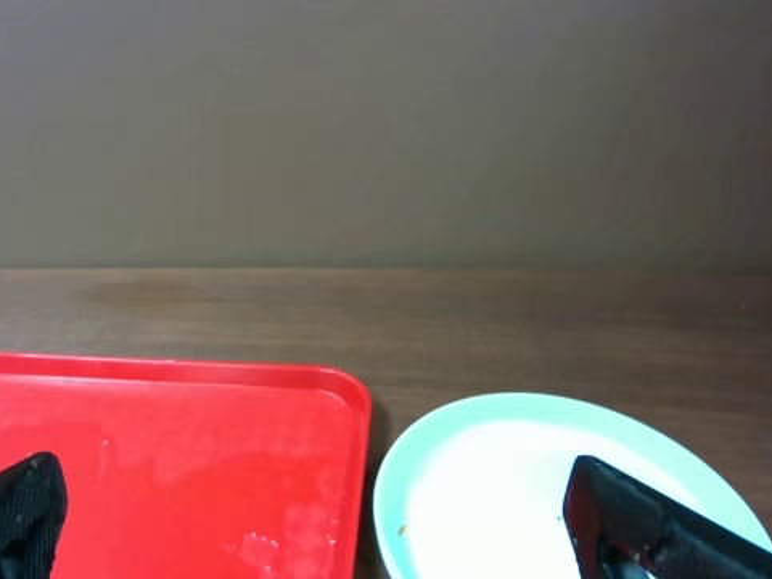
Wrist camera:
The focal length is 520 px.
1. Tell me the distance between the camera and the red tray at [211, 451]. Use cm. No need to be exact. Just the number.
36
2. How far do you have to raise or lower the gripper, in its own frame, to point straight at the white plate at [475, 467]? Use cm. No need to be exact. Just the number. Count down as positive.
17
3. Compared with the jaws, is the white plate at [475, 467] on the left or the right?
right
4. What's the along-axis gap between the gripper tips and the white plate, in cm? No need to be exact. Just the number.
18
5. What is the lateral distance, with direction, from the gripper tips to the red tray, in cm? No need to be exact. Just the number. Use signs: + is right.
-7
